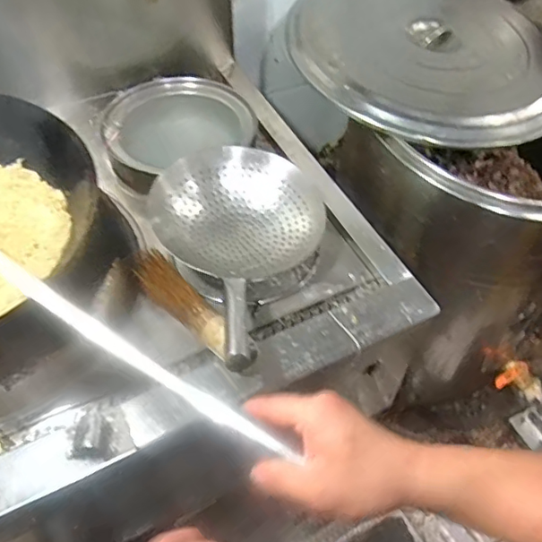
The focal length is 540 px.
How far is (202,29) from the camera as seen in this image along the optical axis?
51.49 inches

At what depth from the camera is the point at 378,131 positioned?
1.005m

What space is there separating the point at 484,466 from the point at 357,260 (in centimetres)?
68.2

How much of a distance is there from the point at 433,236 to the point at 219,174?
432 millimetres

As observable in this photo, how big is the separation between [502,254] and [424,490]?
0.767 metres

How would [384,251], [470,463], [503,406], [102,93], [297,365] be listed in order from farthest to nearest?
[503,406]
[102,93]
[384,251]
[297,365]
[470,463]

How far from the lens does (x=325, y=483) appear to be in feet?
1.112

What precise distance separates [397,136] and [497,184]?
23.74 inches

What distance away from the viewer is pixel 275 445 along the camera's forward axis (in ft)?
1.257

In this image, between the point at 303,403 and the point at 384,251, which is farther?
the point at 384,251

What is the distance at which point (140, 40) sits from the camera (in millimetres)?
1320

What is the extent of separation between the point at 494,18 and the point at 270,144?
603 mm

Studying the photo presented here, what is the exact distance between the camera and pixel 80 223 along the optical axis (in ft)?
2.863

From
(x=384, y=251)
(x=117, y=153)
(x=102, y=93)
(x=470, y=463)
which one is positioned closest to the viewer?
(x=470, y=463)

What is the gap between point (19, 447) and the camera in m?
0.751

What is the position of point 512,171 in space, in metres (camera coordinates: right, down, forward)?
(0.653, -0.267, 1.443)

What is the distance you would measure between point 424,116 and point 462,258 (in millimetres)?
284

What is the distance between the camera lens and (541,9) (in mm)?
1711

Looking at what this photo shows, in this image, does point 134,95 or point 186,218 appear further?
point 134,95

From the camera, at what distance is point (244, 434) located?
388 mm

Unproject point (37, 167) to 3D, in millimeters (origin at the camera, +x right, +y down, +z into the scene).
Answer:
(-395, -174, 955)

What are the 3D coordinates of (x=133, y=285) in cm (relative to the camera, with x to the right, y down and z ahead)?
(-22.9, 2.6, 92.0)

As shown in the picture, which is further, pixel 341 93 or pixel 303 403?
pixel 341 93
